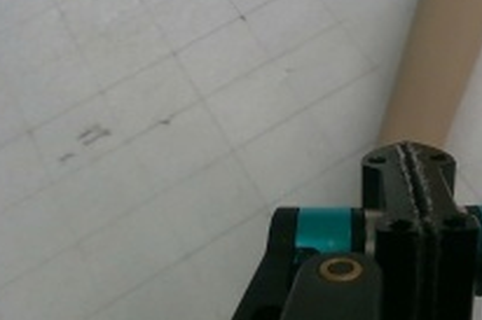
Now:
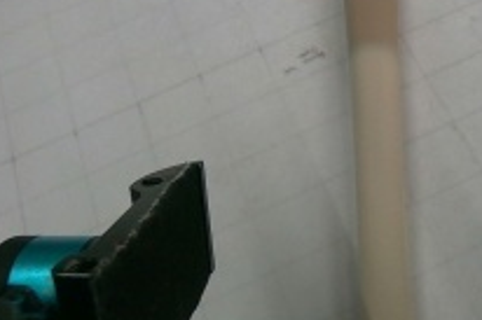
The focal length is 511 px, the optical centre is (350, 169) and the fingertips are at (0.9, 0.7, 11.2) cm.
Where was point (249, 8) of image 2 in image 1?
[16, 77]
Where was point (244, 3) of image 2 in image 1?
[10, 71]
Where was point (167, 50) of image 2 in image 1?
out of view
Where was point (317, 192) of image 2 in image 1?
[99, 319]
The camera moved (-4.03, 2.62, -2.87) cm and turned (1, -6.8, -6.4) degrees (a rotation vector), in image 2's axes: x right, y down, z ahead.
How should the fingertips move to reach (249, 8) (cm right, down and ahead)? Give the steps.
In image 1: (16, 77)
Lens distortion: small
Corrected for the turn = (16, 77) rotated by (-1, 6.8, 6.4) degrees = (108, 61)
Shift in x = 108 - 249 = -141 px
Pixels from centre = 108 - 350 = -242 px
Depth = (focal length * move right - pixels from centre * move ahead) / shift = (511 * (-4.03) - (-242) * (-2.87)) / (-141) = (-2059.33 - 694.54) / (-141) = -2753.87 / (-141) = 19.5 cm
Right of the camera = (x - centre x) * depth / focal length = (249 - 350) * 19.5 / 511 = -3.9 cm
Down from the camera = (y - centre y) * depth / focal length = (8 - 169) * 19.5 / 511 = -6.1 cm
Offset = (right, down, depth) - fingertips = (-3.9, -6.1, 19.5) - (0.9, 0.7, 11.2) = (-4.8, -6.8, 8.3) cm
If I closed now, would that point be between the fingertips? no
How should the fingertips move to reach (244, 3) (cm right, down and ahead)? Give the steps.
In image 1: (10, 71)
Lens distortion: small
Corrected for the turn = (10, 71) rotated by (-1, 6.8, 6.4) degrees = (104, 55)
Shift in x = 104 - 244 = -140 px
Pixels from centre = 104 - 350 = -246 px
Depth = (focal length * move right - pixels from centre * move ahead) / shift = (511 * (-4.03) - (-246) * (-2.87)) / (-140) = (-2059.33 - 706.02) / (-140) = -2765.35 / (-140) = 19.8 cm
Right of the camera = (x - centre x) * depth / focal length = (244 - 350) * 19.8 / 511 = -4.1 cm
Down from the camera = (y - centre y) * depth / focal length = (3 - 169) * 19.8 / 511 = -6.4 cm
Offset = (right, down, depth) - fingertips = (-4.1, -6.4, 19.8) - (0.9, 0.7, 11.2) = (-5.0, -7.1, 8.6) cm
If I closed now, would that point be between the fingertips? no
